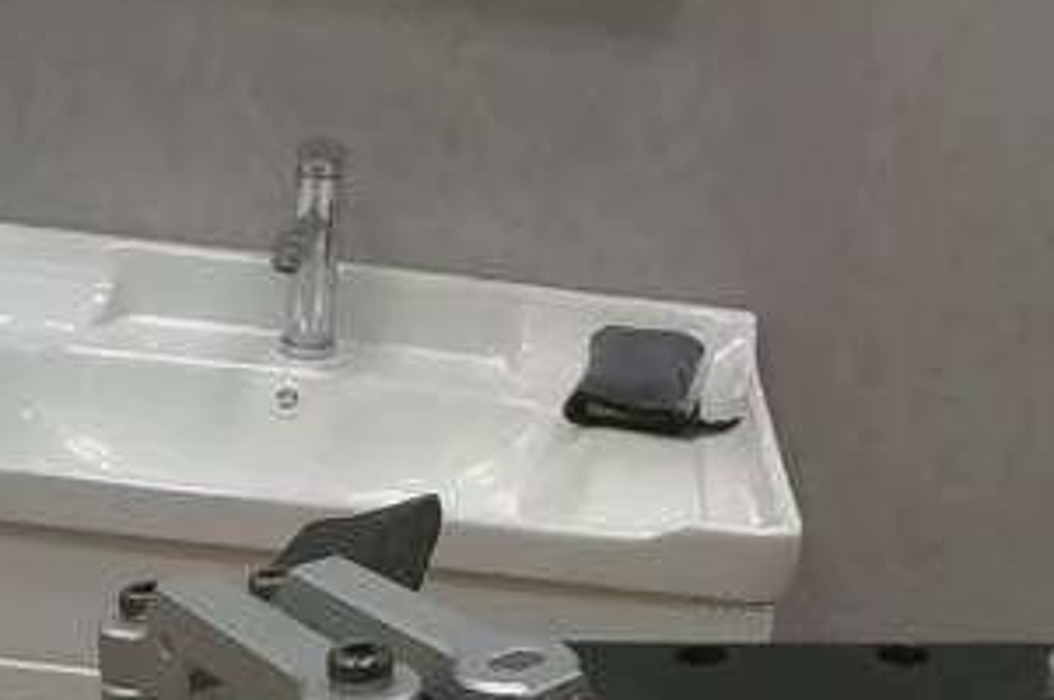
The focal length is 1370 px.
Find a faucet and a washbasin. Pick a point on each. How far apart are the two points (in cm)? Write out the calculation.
Faucet: pixel (309, 236), depth ≈ 118.1 cm
Washbasin: pixel (5, 372), depth ≈ 112.9 cm
Offset across the image ≈ 26.5 cm
Depth offset = 118.1 − 112.9 = 5.2 cm
Straight-line distance = √(offset across the image² + depth offset²) = √(26.5² + 5.2²) = 27.0 cm
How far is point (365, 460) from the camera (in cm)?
117.2
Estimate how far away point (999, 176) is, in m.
1.295
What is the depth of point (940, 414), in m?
1.333
